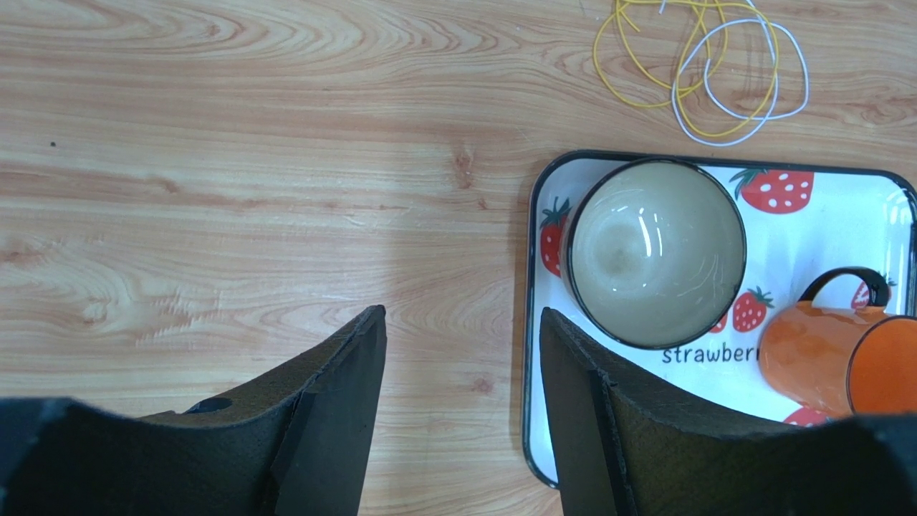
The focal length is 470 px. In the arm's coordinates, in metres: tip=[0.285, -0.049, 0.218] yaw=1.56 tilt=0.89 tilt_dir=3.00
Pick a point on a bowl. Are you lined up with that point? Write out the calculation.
Bowl: pixel (654, 253)
Spot straight below the gripper: (423, 288)
Error right in the image ≈ 0.180 m
Error up in the image ≈ 0.029 m
Image right, in the arm's axes = (cos(yaw), sin(yaw)) = (cos(1.56), sin(1.56)) = (0.011, 1.000)
Image up, in the arm's axes = (-sin(yaw), cos(yaw)) = (-1.000, 0.011)
Move = error right × image right + error up × image up = 0.180 × (0.011, 1.000) + 0.029 × (-1.000, 0.011) = (-0.027, 0.180) m
Target = tip + move = (0.285, -0.049) + (-0.027, 0.180) = (0.258, 0.131) m
Distance to move = √((-0.027)² + 0.180²) = 0.182 m
Lined up (within 0.02 m)? 0.182 ≥ 0.02, so no
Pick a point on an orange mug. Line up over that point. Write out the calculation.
Orange mug: pixel (829, 355)
Spot straight below the gripper: (423, 288)
Error right in the image ≈ 0.291 m
Error up in the image ≈ -0.045 m
Image right, in the arm's axes = (cos(yaw), sin(yaw)) = (cos(1.56), sin(1.56)) = (0.011, 1.000)
Image up, in the arm's axes = (-sin(yaw), cos(yaw)) = (-1.000, 0.011)
Move = error right × image right + error up × image up = 0.291 × (0.011, 1.000) + (-0.045) × (-1.000, 0.011) = (0.048, 0.291) m
Target = tip + move = (0.285, -0.049) + (0.048, 0.291) = (0.333, 0.242) m
Distance to move = √(0.048² + 0.291²) = 0.295 m
Lined up already (within 0.02 m)? 0.295 ≥ 0.02, so no
